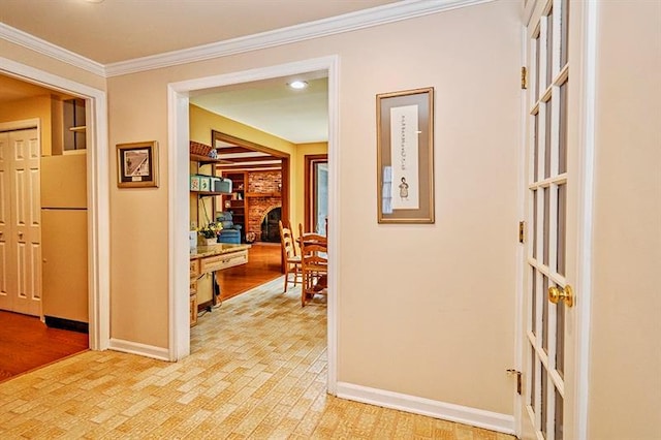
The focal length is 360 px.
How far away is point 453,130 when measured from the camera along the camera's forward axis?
199 centimetres

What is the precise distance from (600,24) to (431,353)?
173 centimetres

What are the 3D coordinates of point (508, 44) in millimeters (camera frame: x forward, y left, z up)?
(1881, -936, 920)

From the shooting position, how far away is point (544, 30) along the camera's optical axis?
1.49 meters

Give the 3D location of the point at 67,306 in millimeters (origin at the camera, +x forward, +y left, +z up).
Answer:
(3547, 2605, -855)

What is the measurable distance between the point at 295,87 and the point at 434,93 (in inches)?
78.7

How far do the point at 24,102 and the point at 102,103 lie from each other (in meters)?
1.87

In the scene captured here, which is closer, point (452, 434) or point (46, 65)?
point (452, 434)

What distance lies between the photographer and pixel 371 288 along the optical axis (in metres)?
2.20

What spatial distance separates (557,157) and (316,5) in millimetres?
1546

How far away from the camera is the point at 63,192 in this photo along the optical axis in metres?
3.53

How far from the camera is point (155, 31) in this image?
7.75ft

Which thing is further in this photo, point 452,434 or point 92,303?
point 92,303

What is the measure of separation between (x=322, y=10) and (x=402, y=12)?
1.53 feet

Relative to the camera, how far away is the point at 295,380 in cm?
252

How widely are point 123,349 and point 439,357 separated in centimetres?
254

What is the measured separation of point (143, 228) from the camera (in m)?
2.88

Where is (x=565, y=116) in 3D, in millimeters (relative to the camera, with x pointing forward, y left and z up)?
(1235, -811, 358)

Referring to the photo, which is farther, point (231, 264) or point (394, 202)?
point (231, 264)

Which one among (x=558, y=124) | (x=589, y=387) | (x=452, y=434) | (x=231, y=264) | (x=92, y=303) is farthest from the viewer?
(x=231, y=264)

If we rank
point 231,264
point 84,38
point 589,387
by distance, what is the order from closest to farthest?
point 589,387, point 84,38, point 231,264

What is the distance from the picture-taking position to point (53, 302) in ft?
11.9

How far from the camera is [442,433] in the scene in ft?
6.28
